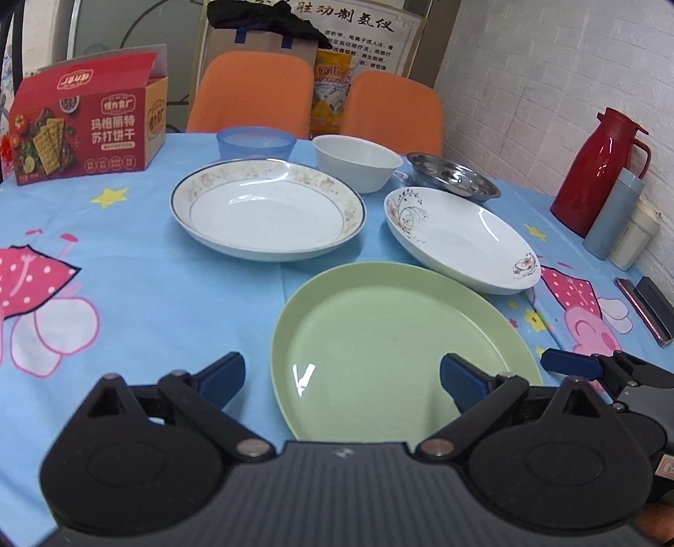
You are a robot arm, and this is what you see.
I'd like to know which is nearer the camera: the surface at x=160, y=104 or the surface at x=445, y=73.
The surface at x=160, y=104
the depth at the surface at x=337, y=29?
Roughly 103.2 cm
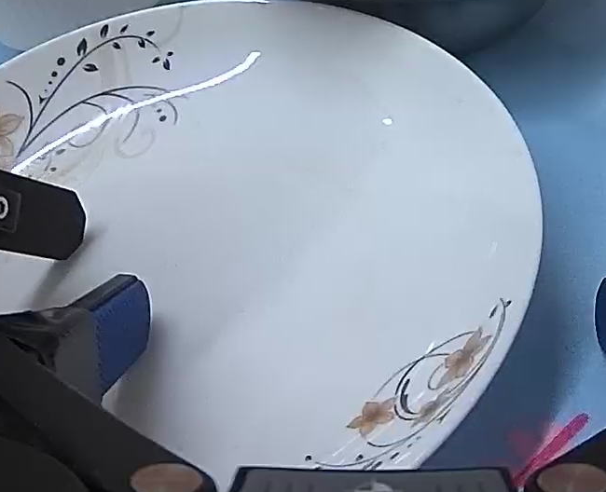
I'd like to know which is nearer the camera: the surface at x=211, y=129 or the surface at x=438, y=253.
The surface at x=438, y=253
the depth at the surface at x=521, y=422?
Roughly 13.8 cm
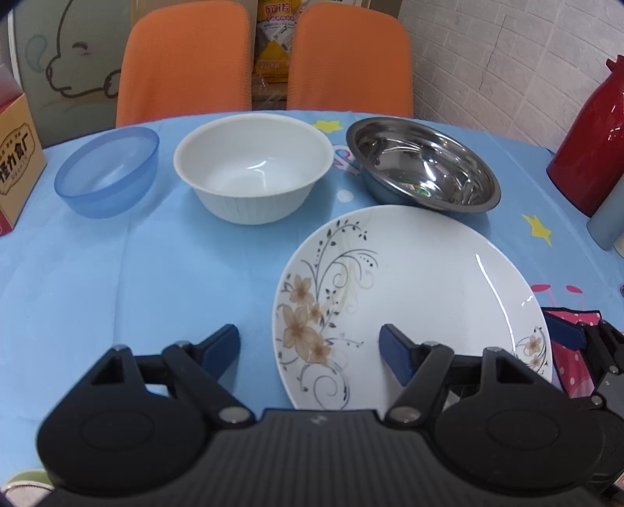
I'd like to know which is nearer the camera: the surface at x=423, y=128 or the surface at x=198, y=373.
The surface at x=198, y=373
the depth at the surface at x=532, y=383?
Roughly 6.6 cm
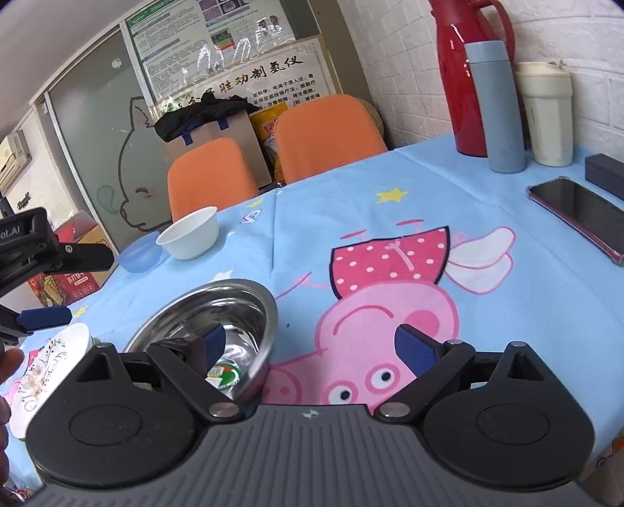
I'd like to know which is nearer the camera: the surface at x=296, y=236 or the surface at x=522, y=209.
The surface at x=522, y=209
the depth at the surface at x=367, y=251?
Roughly 28.8 cm
